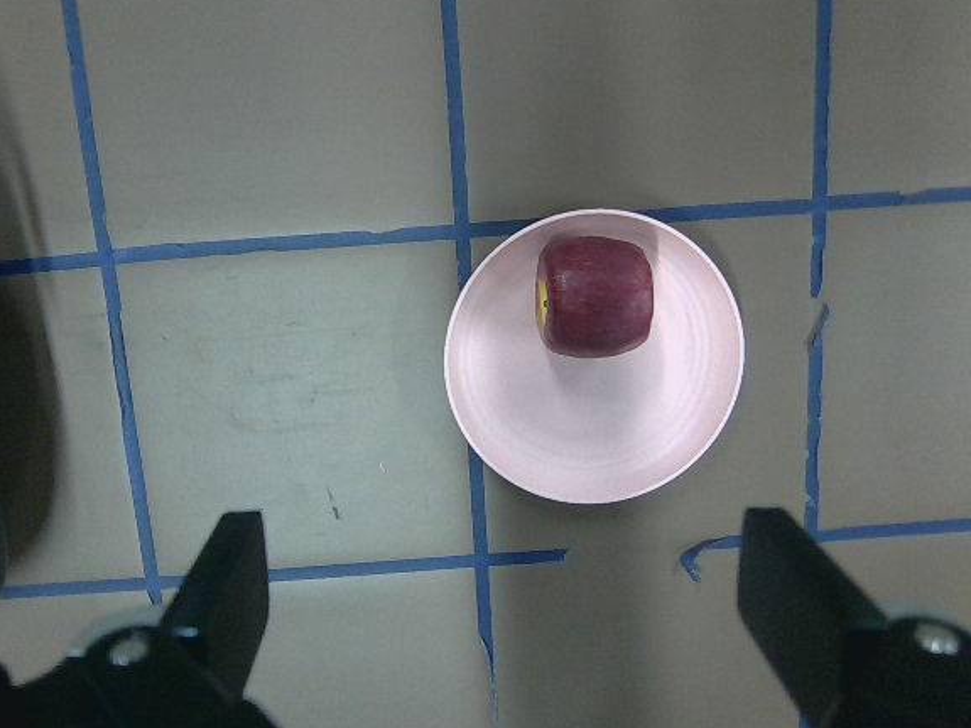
How about the plate at (578, 431), does it exceed 0.3 m across? Answer yes or no.
no
depth of the apple at (593, 279)
[metres]
0.46 m
Quick one: depth of the plate at (578, 431), in metres?
0.55 m
